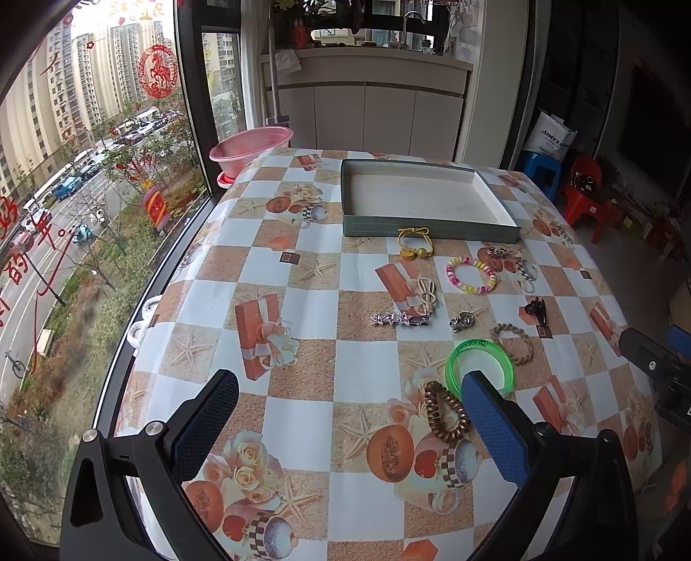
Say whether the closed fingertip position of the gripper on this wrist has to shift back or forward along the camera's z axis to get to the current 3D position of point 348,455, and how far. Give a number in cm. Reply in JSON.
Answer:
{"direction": "forward", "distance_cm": 6.7}

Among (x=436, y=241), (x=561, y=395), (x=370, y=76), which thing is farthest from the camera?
(x=370, y=76)

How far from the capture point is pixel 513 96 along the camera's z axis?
93.2 centimetres

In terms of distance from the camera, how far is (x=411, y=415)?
21.9 centimetres

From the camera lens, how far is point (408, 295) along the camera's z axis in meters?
0.307

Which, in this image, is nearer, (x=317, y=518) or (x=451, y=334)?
(x=317, y=518)

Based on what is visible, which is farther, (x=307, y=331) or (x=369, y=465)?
(x=307, y=331)

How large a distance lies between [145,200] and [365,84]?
1.226m

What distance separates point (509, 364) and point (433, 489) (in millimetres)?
146

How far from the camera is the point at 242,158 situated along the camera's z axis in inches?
34.62

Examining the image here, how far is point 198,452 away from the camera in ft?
0.217

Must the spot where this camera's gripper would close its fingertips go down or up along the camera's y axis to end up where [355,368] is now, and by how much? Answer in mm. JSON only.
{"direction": "down", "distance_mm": 35}

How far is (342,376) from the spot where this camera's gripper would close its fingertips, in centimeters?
12.2

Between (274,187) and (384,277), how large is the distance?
28.2 cm

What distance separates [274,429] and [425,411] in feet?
0.450

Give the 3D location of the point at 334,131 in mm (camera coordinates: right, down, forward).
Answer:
(-81, -974, 1374)

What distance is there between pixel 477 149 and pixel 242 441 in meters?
1.665

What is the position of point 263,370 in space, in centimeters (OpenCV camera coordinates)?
(-8.2, 7.3, 24.1)

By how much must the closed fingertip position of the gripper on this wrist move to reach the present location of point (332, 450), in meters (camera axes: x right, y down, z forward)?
(-0.013, 0.097, 0.069)

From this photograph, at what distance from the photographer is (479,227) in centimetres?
35.5

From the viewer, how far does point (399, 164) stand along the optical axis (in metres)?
0.481

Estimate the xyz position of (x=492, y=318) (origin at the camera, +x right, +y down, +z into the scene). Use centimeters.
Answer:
(17.3, 2.8, 28.6)

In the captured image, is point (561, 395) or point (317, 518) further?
point (561, 395)

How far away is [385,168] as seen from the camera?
1.600 feet

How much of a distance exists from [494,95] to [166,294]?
1.628 meters

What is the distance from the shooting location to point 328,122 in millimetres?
1321

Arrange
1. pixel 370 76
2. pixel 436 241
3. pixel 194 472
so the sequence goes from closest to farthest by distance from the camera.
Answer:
pixel 194 472
pixel 436 241
pixel 370 76
